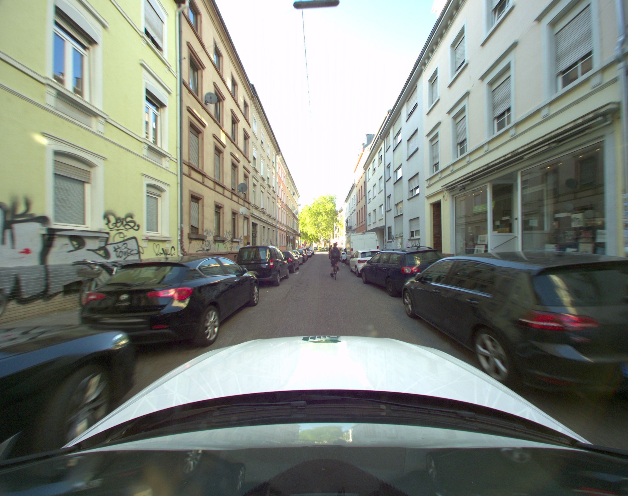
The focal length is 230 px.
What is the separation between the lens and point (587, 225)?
5.86 meters

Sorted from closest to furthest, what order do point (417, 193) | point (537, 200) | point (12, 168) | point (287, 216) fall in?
1. point (12, 168)
2. point (537, 200)
3. point (417, 193)
4. point (287, 216)

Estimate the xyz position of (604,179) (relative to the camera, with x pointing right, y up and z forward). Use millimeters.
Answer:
(5916, 1373, 4856)

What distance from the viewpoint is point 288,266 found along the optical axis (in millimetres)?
12623

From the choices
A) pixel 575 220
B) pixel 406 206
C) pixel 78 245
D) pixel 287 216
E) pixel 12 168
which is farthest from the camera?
pixel 287 216

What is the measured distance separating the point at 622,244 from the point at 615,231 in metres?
0.36

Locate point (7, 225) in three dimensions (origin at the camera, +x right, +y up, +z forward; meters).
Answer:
(-5.95, 0.40, 4.50)

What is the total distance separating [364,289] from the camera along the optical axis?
866 cm

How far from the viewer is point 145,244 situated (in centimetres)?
798

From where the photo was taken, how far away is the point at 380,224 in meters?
23.6

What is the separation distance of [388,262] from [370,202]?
21160 millimetres

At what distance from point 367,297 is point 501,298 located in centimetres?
481

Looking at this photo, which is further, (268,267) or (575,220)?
(268,267)

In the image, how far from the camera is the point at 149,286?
3327 mm

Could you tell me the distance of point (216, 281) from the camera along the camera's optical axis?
4.31m

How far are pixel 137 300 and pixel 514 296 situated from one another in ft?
15.2

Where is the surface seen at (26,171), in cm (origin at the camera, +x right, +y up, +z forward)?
(-597, 151, 480)

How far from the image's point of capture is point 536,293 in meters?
2.33

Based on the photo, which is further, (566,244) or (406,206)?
(406,206)

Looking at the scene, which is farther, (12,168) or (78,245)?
(78,245)

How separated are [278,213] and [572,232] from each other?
96.3ft

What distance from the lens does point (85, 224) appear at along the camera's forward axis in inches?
243

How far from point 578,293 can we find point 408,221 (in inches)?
565
